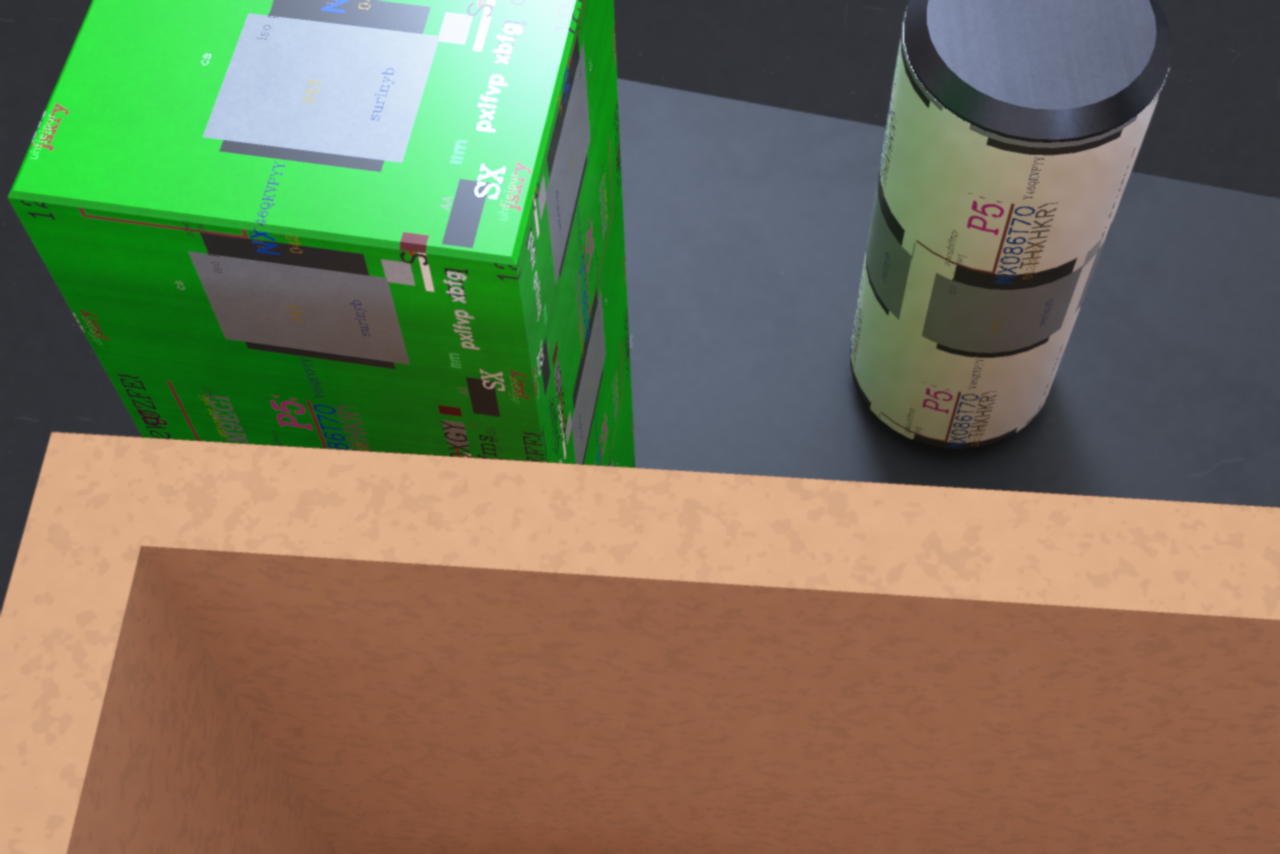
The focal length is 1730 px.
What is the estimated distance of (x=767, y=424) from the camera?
0.452 m

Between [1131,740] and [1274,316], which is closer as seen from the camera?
[1131,740]

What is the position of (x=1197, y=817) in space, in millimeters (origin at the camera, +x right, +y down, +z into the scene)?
(80, 56, 250)

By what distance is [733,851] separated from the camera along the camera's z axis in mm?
285

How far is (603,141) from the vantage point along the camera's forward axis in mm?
290

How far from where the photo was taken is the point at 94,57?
245 millimetres

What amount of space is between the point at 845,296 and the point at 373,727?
25.7 cm

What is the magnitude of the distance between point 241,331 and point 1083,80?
0.567 feet

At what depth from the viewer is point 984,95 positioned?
0.333 m

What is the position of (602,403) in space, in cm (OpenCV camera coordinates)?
(-0.7, -0.5, 33.9)

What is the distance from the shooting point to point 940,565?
19.1 centimetres

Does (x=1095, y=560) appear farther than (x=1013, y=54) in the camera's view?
No

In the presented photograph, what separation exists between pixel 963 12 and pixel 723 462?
0.145 m

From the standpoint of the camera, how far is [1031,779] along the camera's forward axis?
0.789 feet

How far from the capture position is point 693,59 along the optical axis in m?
1.672

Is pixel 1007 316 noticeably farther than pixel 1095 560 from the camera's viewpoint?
Yes

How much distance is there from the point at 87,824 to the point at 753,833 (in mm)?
122

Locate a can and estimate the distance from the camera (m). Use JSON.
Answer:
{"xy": [996, 204], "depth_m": 0.352}
